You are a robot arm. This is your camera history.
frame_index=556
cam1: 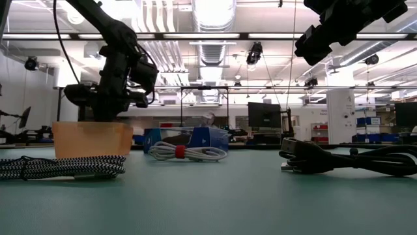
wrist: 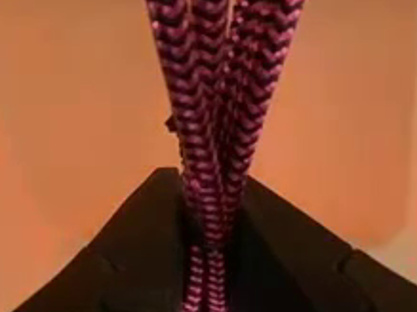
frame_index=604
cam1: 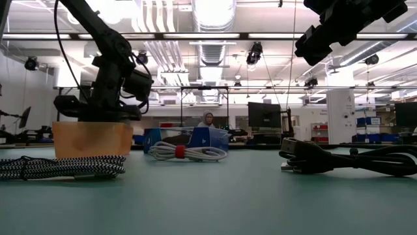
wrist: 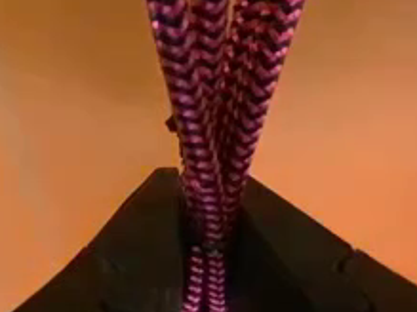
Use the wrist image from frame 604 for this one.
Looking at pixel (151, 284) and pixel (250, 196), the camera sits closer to pixel (151, 284).
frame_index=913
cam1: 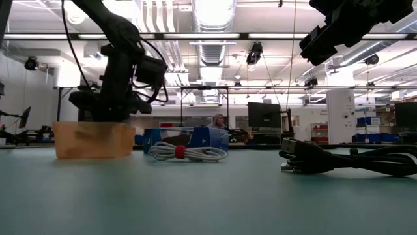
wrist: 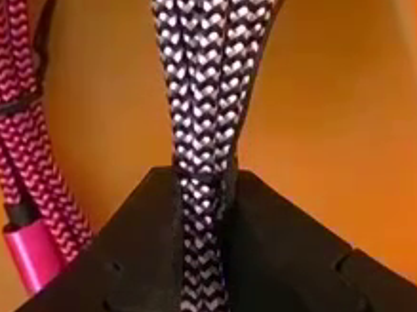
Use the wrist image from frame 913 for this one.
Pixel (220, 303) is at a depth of 96 millimetres.
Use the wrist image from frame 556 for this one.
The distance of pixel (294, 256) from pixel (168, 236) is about 16 millimetres.
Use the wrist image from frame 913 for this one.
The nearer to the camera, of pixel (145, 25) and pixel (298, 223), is pixel (298, 223).
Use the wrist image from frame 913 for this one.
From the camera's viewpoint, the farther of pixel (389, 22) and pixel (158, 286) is pixel (389, 22).
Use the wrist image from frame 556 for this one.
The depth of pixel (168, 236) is 79 millimetres.
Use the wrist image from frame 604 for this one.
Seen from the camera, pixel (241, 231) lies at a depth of 88 millimetres.
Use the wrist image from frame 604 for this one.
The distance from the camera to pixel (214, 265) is 94 millimetres.
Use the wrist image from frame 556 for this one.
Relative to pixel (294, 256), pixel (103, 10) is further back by 85 millimetres.
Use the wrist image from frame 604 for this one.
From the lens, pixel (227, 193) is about 93 millimetres away.
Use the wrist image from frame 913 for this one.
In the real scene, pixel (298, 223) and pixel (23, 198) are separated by 80 millimetres, point to point.
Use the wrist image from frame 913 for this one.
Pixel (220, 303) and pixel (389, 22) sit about 83 millimetres from each other.
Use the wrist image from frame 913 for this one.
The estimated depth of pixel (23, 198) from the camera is 143 millimetres.
